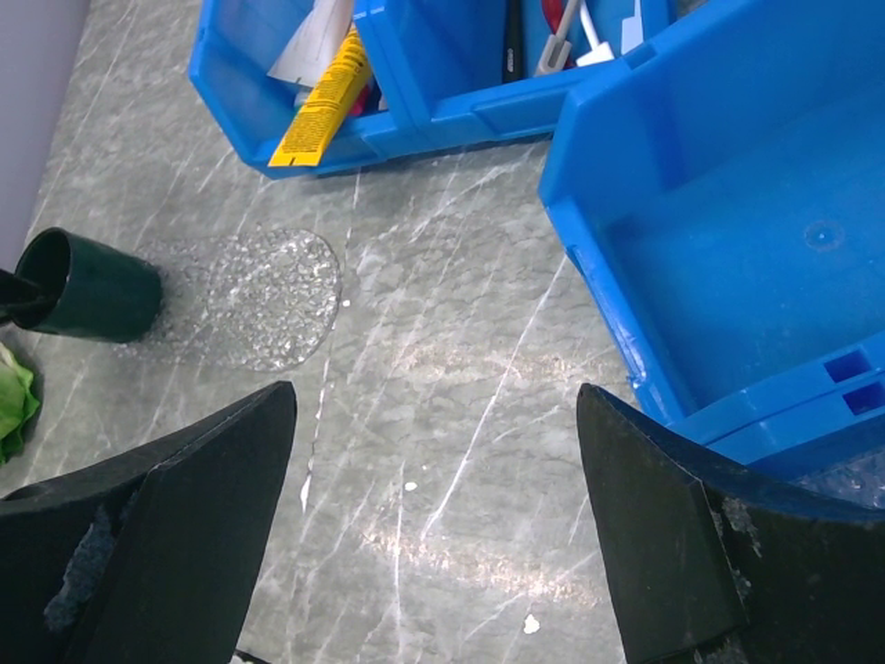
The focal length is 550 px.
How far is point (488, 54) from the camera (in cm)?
38.3
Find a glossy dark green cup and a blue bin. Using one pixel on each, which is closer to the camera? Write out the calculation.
Glossy dark green cup: at (105, 291), depth ≈ 45.7 cm
Blue bin: at (714, 192), depth ≈ 30.1 cm
Depths: 30.1 < 45.7
Closer: blue bin
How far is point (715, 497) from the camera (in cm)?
7.4
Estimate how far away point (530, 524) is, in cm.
31.1
